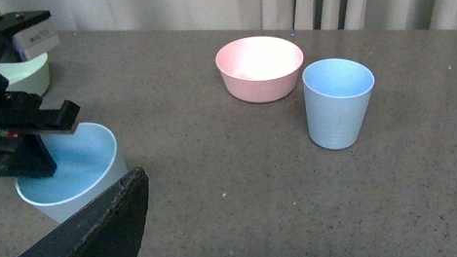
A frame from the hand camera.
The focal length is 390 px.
(1) For a robot that picked up the cup near (338, 85), which way would it carry it to reach the bowl near (258, 65), left or right in the frame?
Solution: left
(2) Is the cup near (338, 85) too wide to fit between the fingers when they open to 33 millimeters?
Solution: yes
